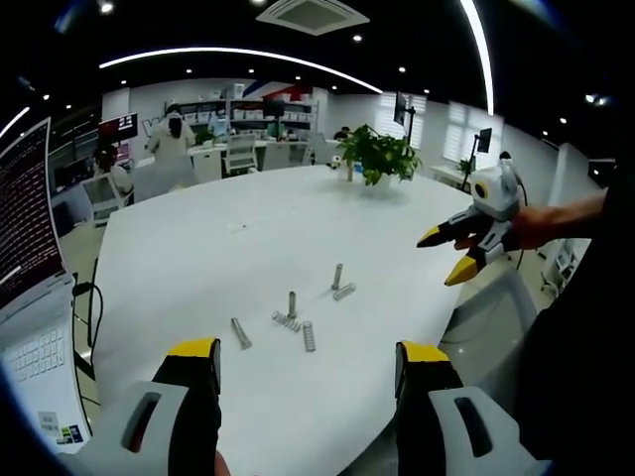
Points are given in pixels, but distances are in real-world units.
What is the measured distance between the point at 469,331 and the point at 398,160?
759mm

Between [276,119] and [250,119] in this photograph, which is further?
[250,119]

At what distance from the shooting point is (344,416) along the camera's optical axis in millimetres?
208

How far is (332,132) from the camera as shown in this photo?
663.0 centimetres

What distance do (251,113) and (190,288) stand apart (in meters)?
5.89

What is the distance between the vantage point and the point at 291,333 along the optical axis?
1.058 ft

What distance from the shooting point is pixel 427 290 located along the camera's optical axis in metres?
0.43

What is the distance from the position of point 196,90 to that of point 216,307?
20.036 feet

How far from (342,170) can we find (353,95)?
21.693 ft

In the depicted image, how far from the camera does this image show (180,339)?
275mm

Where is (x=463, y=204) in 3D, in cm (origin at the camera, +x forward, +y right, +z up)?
(114.9, 103.7, 29.5)

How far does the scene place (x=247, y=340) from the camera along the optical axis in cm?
29.7

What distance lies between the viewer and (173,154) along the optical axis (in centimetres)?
184.3

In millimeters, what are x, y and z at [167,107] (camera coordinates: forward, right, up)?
(3460, -3705, 3566)

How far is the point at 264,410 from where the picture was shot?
8.20 inches

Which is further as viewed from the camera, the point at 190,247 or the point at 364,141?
the point at 364,141

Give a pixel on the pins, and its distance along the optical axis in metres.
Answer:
[293, 302], 0.326 metres

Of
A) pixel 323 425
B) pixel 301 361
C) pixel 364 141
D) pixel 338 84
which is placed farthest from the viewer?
pixel 338 84
